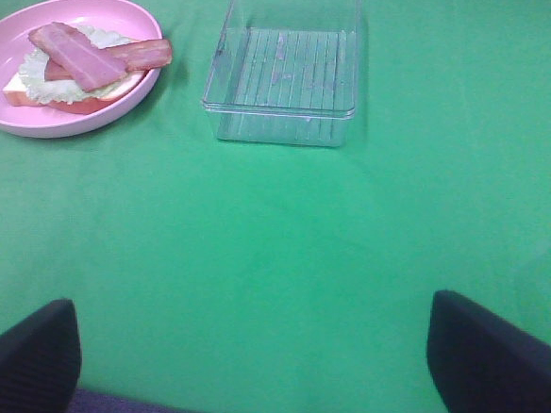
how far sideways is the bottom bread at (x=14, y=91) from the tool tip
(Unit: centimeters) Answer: Left: 21.4 cm
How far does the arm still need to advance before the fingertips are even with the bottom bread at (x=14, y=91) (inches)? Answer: 14.3 in
